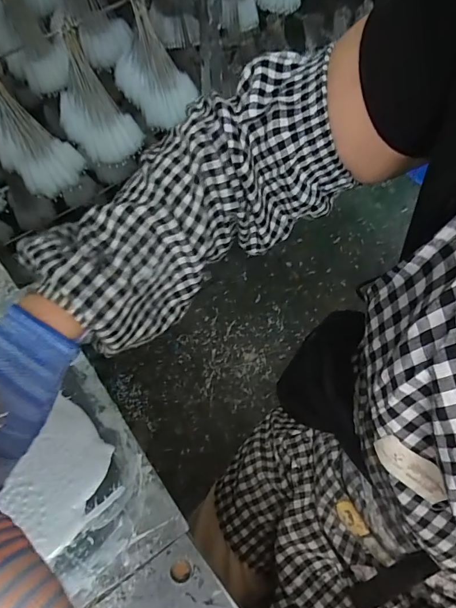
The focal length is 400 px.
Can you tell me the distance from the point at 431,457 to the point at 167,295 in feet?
0.769

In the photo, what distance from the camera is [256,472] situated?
0.469 metres

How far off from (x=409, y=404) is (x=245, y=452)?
31.8 cm

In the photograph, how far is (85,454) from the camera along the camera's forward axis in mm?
387

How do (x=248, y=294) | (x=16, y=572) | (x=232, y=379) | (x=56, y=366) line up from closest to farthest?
(x=16, y=572), (x=56, y=366), (x=232, y=379), (x=248, y=294)

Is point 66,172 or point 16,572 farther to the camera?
point 66,172

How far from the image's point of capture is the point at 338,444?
424 mm

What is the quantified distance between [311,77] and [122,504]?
1.256 feet

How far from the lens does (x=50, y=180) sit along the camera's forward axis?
31.17 inches

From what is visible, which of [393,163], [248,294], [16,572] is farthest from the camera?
[248,294]

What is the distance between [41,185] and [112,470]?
0.598 meters

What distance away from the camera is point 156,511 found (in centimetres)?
35.8

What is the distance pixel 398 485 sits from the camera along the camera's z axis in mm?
280

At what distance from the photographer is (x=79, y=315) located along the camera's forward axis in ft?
0.871

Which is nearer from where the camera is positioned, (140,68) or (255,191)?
(255,191)

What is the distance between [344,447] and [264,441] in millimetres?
120

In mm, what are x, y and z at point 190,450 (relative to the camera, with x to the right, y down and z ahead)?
(-105, 420, 1047)

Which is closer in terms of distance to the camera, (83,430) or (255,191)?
(255,191)

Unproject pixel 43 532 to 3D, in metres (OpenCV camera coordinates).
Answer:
(-0.174, 0.219, 0.341)

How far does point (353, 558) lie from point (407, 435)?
0.223 m

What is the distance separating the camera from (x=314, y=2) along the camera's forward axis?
129.5 centimetres

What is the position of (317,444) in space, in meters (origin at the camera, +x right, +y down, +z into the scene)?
(0.106, 0.171, 0.446)

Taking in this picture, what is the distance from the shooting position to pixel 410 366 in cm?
24.1
